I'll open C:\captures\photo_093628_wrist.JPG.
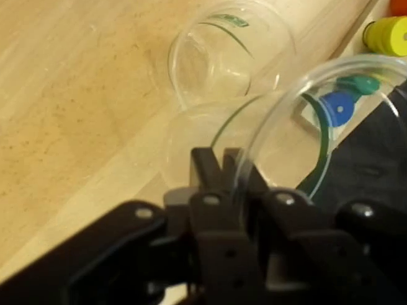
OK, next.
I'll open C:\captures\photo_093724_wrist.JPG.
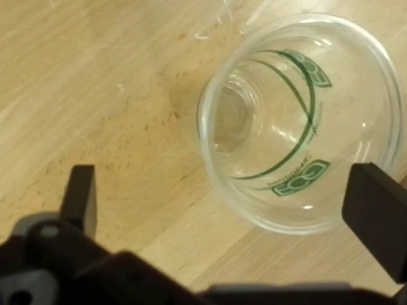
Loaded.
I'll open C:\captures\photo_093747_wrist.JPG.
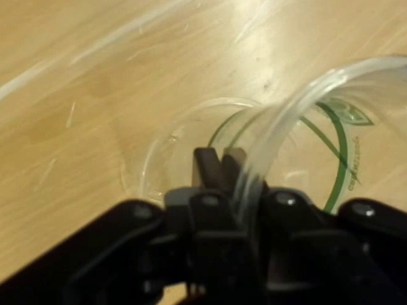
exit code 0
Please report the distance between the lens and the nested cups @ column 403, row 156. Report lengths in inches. About 16.2 in
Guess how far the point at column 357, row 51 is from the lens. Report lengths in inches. About 15.5 in
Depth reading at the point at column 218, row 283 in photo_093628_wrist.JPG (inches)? About 3.5 in
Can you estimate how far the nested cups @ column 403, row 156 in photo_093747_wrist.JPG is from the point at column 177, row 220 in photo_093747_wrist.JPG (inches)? About 13.3 in
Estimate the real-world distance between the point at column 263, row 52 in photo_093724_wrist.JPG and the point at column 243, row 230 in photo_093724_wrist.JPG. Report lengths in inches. About 4.8 in
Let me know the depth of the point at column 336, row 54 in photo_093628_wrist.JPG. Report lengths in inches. About 18.4 in
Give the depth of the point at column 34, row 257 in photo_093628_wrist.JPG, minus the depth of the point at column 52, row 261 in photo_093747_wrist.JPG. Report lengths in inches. 11.7 in
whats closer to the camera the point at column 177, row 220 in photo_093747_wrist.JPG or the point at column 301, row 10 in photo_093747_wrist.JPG The point at column 177, row 220 in photo_093747_wrist.JPG
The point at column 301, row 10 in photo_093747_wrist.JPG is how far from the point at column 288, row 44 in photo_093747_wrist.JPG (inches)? About 1.1 in
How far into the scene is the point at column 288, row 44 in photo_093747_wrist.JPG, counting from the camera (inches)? About 14.6 in
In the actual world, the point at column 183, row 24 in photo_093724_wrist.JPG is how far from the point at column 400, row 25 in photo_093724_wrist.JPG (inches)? About 6.2 in
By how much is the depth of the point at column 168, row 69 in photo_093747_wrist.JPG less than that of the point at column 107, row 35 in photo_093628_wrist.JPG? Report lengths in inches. 2.1 in
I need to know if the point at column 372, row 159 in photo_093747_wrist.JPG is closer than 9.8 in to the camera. Nope
